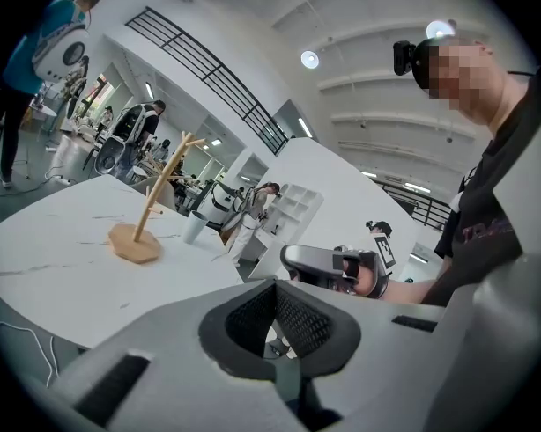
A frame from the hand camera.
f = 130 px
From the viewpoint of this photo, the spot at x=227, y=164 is 456.6 cm away.
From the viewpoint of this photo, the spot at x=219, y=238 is 75.9 cm away.
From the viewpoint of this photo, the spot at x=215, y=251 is 58.9 cm away.
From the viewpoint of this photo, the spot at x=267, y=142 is 388.5 cm away.
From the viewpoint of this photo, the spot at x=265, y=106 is 330.1 cm away.
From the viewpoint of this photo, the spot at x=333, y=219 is 210.7 cm away.
